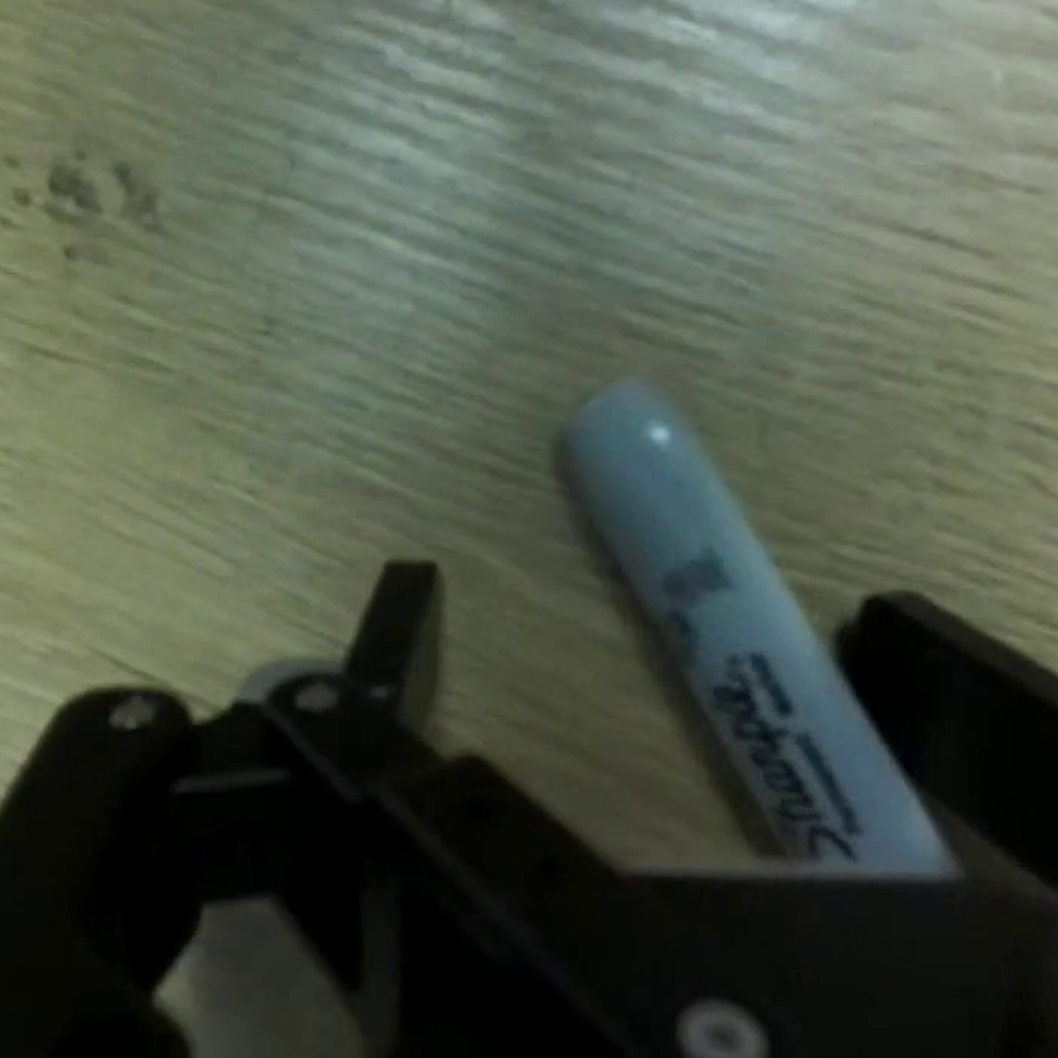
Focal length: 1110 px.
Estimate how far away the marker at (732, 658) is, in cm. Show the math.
Actual span ~ 1.8 cm
Opposite edges: (686, 686), (805, 615)
Span in pixels = sqrt((805 - 686)**2 + (686 - 615)**2) = 139 px
Distance = focal length * actual span / span in pixels = 1110 * 1.8 / 139 = 14.4 cm
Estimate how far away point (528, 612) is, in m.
0.164
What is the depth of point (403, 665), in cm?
12.9
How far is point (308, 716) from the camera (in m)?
0.119
